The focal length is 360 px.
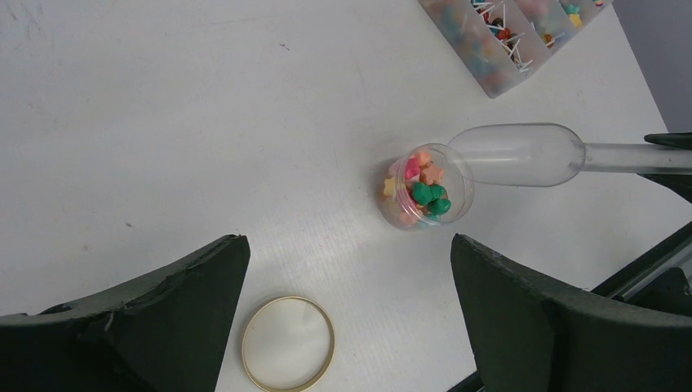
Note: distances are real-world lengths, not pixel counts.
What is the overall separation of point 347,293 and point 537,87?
40.2cm

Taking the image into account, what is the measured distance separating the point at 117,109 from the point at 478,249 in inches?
13.17

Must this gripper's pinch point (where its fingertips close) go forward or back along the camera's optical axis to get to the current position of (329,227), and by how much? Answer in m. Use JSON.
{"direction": "forward", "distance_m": 0.214}

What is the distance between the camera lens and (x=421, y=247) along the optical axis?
396 mm

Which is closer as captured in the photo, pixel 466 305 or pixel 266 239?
pixel 466 305

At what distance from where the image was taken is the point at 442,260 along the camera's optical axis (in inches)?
15.85

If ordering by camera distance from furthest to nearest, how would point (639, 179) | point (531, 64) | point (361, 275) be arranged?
point (639, 179) > point (531, 64) > point (361, 275)

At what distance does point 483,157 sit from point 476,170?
0.047 ft

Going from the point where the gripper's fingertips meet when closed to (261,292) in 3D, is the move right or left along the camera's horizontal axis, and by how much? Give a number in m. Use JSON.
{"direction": "left", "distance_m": 0.082}

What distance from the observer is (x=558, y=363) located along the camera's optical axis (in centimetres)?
7.1

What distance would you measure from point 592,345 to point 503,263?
0.147 ft

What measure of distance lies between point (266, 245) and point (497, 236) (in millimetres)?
278

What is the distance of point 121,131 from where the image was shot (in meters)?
0.313

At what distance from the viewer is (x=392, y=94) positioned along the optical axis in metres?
0.418

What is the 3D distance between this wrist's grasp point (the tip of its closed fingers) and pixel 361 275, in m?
0.225

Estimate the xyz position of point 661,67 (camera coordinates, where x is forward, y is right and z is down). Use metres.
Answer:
(0.636, 0.564, -0.240)

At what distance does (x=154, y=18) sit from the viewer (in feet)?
1.116

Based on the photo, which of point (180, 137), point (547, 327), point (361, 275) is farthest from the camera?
point (361, 275)

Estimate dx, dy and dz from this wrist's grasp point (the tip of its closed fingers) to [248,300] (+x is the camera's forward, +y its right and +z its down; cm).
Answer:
(17.5, -9.3, 7.5)

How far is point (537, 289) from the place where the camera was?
3.36 inches

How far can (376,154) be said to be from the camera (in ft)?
1.300

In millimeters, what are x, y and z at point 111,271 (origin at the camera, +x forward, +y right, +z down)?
(292, -200, 60)

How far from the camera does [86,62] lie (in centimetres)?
31.3

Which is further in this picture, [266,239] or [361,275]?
[361,275]

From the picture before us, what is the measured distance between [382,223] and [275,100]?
17.1cm

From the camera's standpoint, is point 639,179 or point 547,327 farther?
point 639,179

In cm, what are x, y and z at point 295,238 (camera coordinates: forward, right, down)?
(34.9, -5.4, 3.8)
